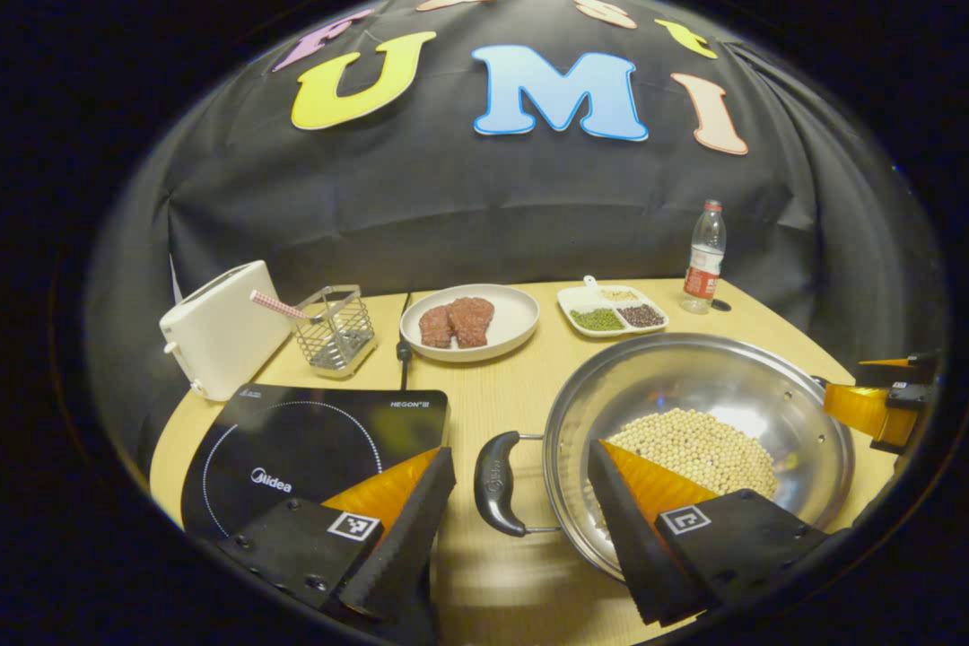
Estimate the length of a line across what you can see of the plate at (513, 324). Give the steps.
True span ≈ 21.7 cm
Edge pixels: (400, 331), (538, 314)
Span in pixels = √((538 - 400)² + (331 - 314)²) = 139 px
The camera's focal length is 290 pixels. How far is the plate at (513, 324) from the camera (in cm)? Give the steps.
Distance from the camera = focal length × true span / span in pixels = 290 × 21.7 / 139 = 45.3 cm
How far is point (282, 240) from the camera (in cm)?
46.2
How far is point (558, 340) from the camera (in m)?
0.403
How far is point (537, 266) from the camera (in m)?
0.587
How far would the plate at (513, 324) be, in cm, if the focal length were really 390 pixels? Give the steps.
Distance from the camera = focal length × true span / span in pixels = 390 × 21.7 / 139 = 60.9 cm
